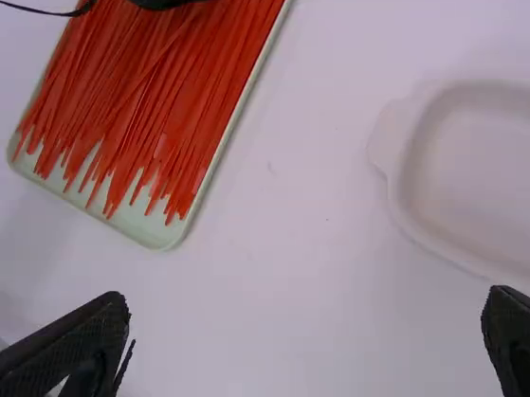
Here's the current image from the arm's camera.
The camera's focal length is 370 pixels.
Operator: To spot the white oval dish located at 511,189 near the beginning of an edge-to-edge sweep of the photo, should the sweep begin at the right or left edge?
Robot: right
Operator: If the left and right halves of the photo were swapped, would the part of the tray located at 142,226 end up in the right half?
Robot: yes
